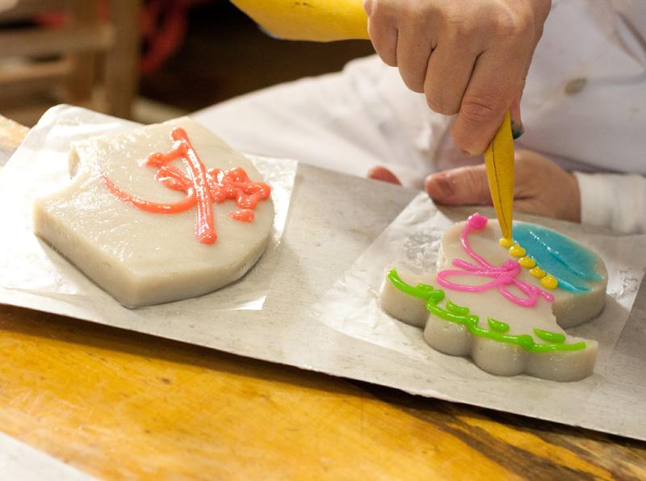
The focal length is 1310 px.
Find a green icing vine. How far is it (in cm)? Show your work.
Location: (475, 319)
Opposite edges: (388, 277), (585, 348)
Span in pixels = sqrt((585 - 388)**2 + (348 - 277)**2) = 209 px
Physical span ~ 11.2 cm
Depth = focal length * physical span / span in pixels = 1310 * 11.2 / 209 = 70.2 cm
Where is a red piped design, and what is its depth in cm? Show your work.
Location: (197, 187)
Opposite edges: (102, 173), (266, 198)
Span in pixels = sqrt((266 - 102)**2 + (198 - 173)**2) = 166 px
Physical span ~ 9.7 cm
Depth = focal length * physical span / span in pixels = 1310 * 9.7 / 166 = 76.5 cm
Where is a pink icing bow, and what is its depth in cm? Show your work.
Location: (490, 272)
Opposite edges: (459, 237), (551, 301)
Span in pixels = sqrt((551 - 459)**2 + (301 - 237)**2) = 112 px
Physical span ~ 6.3 cm
Depth = focal length * physical span / span in pixels = 1310 * 6.3 / 112 = 73.7 cm
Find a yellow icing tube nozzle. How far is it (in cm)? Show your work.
Location: (502, 173)
Opposite edges: (505, 238), (507, 110)
Span in pixels = sqrt((507 - 505)**2 + (238 - 110)**2) = 128 px
Physical span ~ 7.3 cm
Depth = focal length * physical span / span in pixels = 1310 * 7.3 / 128 = 74.7 cm
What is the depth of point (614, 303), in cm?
77.2
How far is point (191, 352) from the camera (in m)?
0.684
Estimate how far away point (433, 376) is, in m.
0.685
